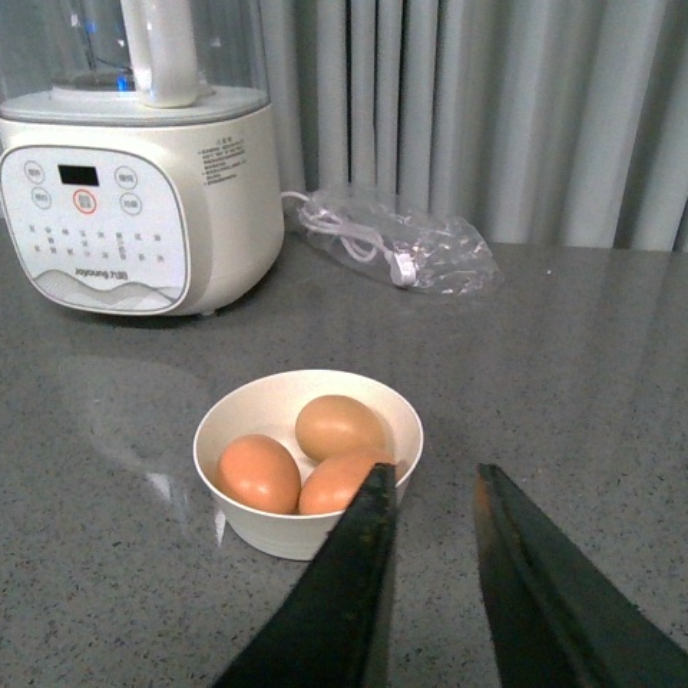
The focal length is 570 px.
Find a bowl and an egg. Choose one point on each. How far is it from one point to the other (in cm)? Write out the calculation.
Bowl: at (265, 407), depth ≈ 34.4 cm
Egg: at (255, 469), depth ≈ 28.6 cm
Difference across the image ≈ 2.6 cm
Depth difference = 34.4 - 28.6 = 5.8 cm
Total distance = √(difference across the image² + depth difference²) = √(2.6² + 5.8²) = 6.4 cm
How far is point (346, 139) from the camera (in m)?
0.67
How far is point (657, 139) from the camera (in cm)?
65.6
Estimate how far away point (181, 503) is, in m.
0.32
